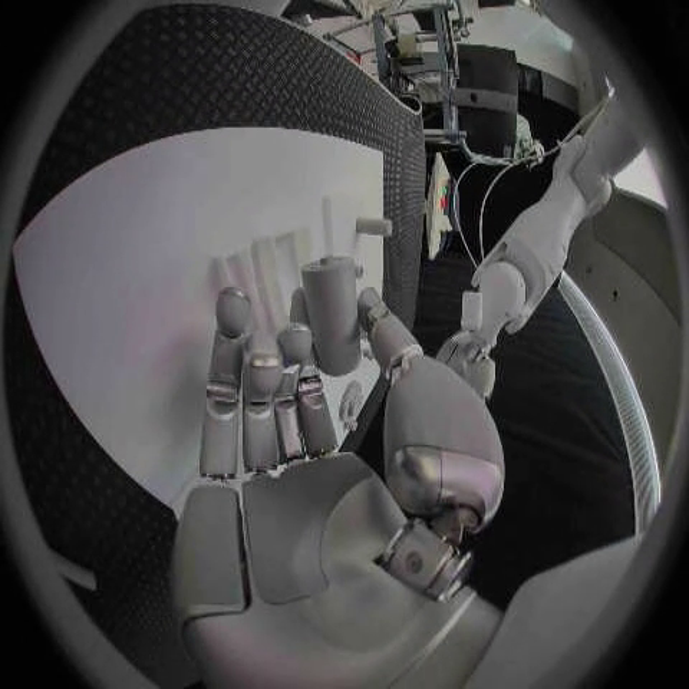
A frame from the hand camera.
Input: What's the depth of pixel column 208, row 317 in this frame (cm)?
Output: About 10.7 cm.
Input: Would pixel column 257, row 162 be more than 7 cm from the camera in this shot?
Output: Yes.
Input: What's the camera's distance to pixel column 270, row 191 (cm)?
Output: About 11.9 cm.
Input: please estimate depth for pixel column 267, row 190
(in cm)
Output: About 11.7 cm.
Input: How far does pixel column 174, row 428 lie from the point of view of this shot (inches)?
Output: About 3.8 in.
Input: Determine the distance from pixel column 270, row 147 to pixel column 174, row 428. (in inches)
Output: About 6.7 in.
